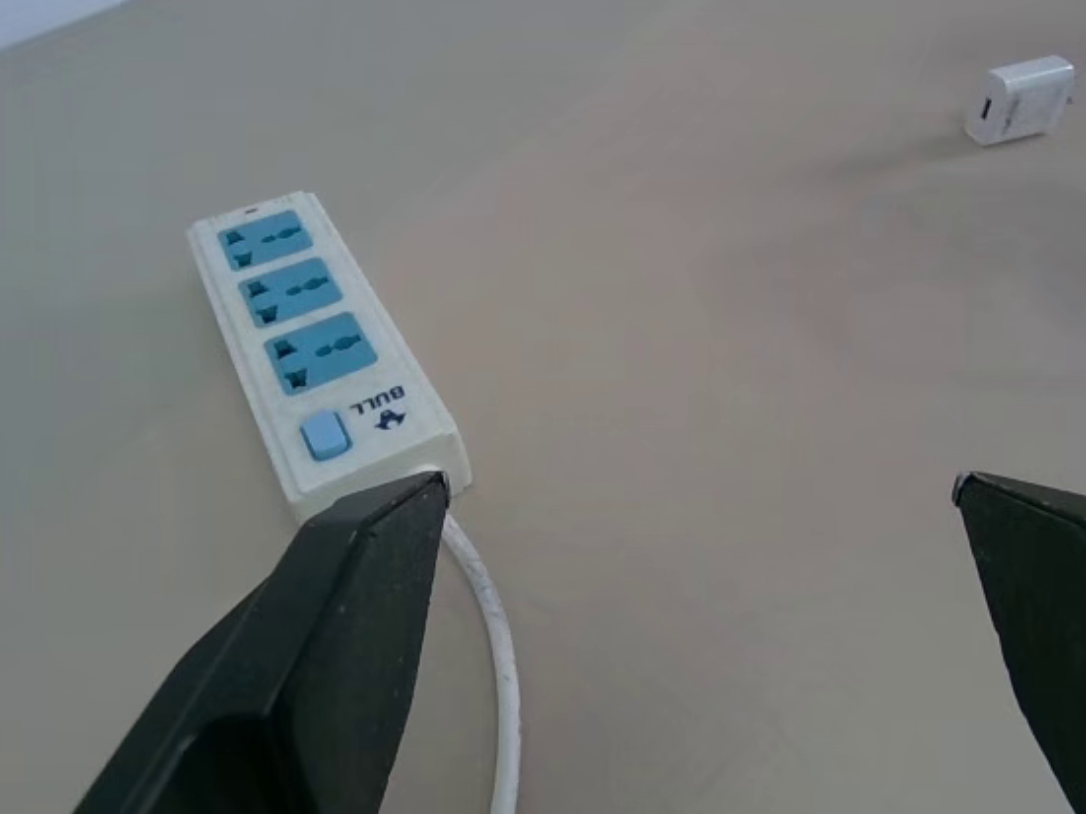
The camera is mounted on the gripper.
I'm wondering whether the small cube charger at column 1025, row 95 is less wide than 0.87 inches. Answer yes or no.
no
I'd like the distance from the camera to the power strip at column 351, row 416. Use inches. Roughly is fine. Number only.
10
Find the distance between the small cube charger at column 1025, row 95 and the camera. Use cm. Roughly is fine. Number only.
40
